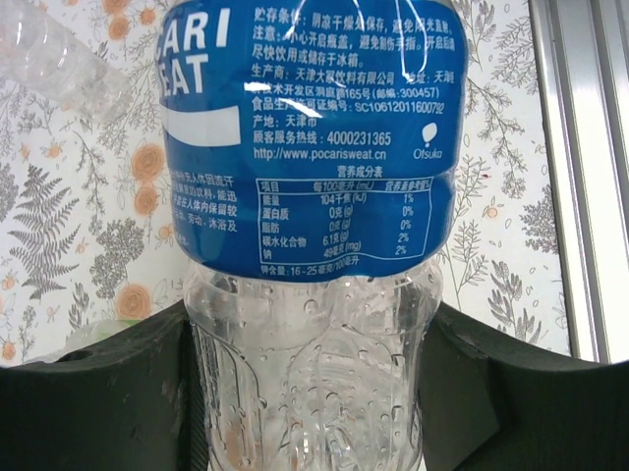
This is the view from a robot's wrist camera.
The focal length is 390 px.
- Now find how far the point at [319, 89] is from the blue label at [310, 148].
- 0.9 cm.
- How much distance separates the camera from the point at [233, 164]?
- 6.0 cm.
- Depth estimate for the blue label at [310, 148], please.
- 5.9 cm.
